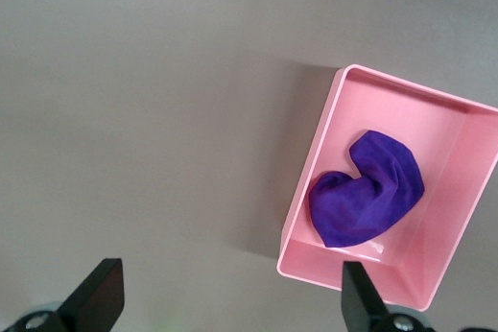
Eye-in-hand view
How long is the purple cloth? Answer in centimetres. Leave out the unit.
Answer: 20.1
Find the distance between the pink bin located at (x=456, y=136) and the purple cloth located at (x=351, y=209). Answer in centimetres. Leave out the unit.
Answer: 21.0
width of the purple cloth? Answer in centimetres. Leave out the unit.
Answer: 12.0
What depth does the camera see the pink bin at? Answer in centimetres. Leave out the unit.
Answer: 59.9
